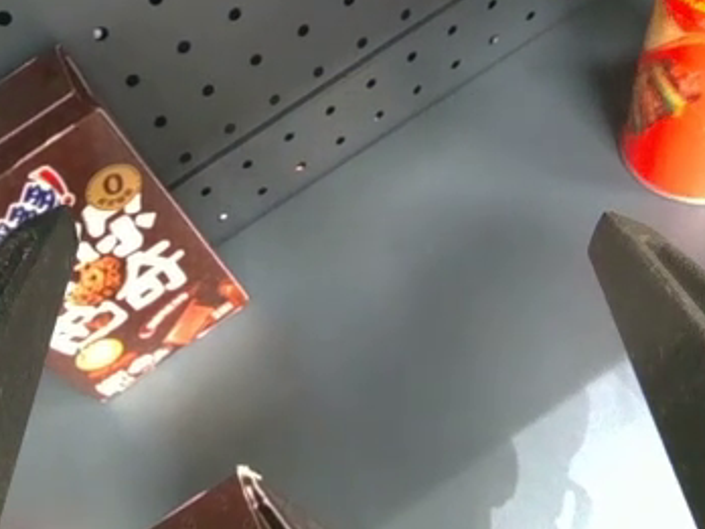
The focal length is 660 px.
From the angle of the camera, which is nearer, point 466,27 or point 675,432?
point 675,432

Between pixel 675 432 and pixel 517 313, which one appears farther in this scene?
pixel 517 313

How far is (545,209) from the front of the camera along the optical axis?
33.4cm

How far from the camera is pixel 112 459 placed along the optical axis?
1.013 feet

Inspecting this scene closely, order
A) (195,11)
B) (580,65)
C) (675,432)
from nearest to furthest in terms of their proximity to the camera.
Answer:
(675,432), (195,11), (580,65)

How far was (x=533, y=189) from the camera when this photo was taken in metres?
0.342

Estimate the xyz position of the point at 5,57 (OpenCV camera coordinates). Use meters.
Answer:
(-0.128, -0.076, 0.234)

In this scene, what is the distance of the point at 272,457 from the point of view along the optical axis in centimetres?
29.6

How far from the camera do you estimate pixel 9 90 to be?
23.1 cm

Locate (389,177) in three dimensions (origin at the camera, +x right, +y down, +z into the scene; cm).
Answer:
(1.9, -4.7, 36.5)

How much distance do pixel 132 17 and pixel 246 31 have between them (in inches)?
2.02

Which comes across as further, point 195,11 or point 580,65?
point 580,65

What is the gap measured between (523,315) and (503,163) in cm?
8.7

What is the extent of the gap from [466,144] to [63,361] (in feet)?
0.756

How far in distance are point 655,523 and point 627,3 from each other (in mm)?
275

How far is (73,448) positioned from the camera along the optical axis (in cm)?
31.5

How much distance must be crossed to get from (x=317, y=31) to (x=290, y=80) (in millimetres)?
25

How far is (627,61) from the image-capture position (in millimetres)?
370

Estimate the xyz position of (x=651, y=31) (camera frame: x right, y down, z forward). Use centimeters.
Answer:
(12.1, -9.6, 29.0)

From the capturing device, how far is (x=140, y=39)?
26.0cm

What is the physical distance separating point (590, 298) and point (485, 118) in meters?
0.118

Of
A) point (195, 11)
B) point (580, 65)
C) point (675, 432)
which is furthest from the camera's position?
point (580, 65)

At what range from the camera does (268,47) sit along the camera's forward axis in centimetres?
29.7
